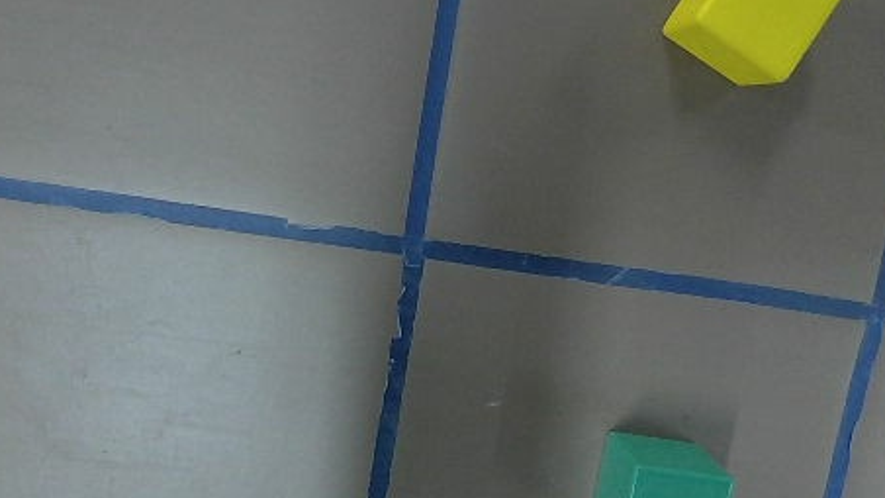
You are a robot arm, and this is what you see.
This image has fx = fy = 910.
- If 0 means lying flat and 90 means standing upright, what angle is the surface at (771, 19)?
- 1 degree.
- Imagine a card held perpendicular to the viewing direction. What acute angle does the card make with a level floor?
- 9 degrees.
